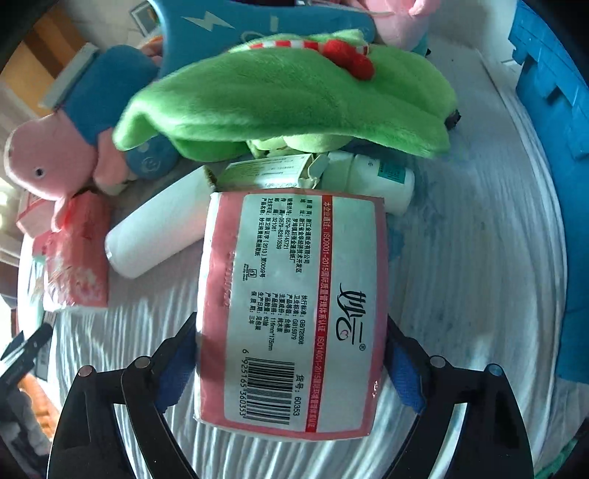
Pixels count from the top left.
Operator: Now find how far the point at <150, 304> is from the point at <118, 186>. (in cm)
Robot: 13.3 centimeters
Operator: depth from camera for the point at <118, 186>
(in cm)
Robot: I'd estimate 18.2 centimeters.
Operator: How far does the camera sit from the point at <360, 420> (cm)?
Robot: Approximately 7.9 centimeters.
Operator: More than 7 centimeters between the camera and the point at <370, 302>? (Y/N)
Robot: Y
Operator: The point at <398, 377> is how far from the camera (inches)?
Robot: Approximately 3.0 inches.
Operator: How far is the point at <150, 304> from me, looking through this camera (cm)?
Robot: 15.3 centimeters from the camera.
